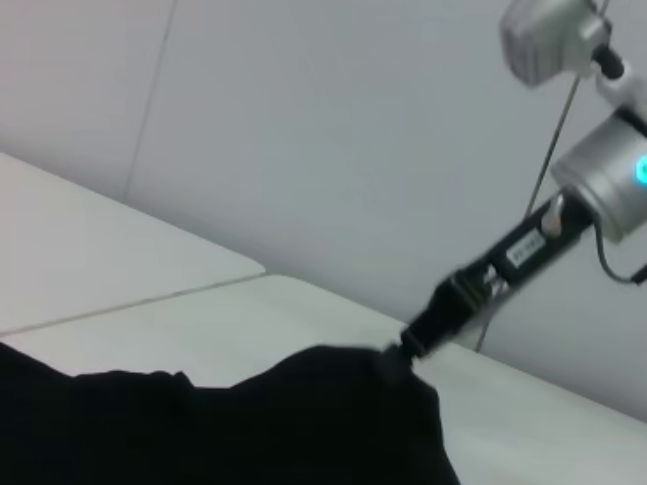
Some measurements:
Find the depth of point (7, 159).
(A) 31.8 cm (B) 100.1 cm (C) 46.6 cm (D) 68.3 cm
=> (B)
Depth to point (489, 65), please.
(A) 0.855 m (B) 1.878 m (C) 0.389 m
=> (A)
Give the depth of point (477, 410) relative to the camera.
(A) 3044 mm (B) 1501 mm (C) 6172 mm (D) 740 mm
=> (D)
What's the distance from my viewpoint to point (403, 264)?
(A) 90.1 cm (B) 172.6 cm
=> (A)
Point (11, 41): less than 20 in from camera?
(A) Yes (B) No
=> (B)
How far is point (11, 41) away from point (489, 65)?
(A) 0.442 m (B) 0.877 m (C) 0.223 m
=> (A)
